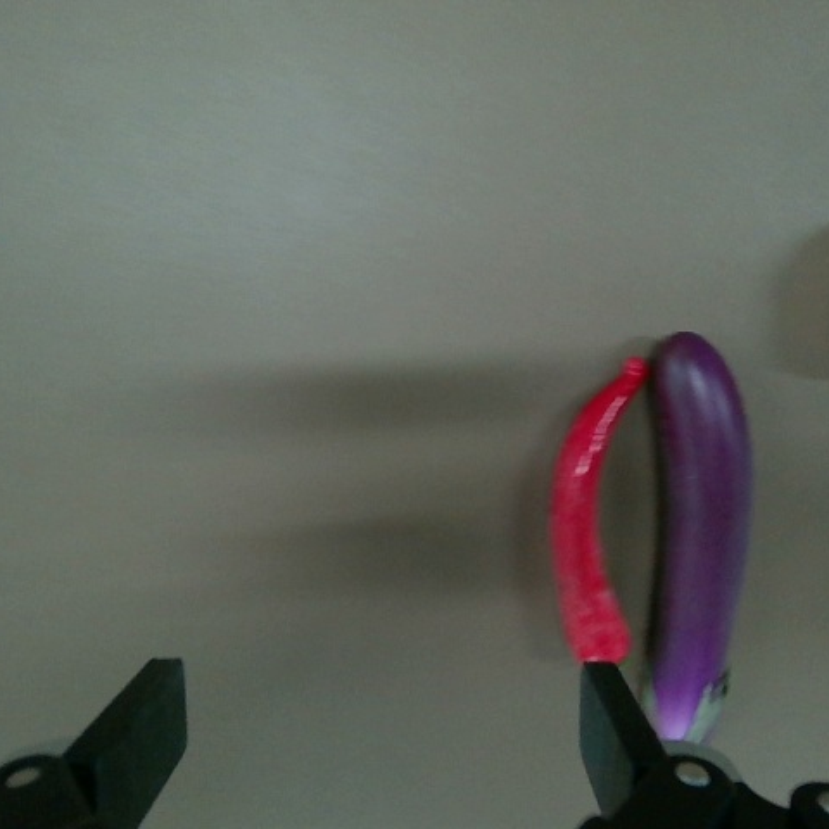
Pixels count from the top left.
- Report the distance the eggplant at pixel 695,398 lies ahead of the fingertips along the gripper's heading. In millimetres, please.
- 149 mm
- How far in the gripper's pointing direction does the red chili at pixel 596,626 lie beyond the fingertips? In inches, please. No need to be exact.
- 7 in
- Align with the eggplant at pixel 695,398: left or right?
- right
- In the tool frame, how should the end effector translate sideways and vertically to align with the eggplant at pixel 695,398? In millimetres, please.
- 134 mm to the right and 60 mm up
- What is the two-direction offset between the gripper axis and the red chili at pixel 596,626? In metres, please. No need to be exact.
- 0.09 m to the right and 0.05 m down
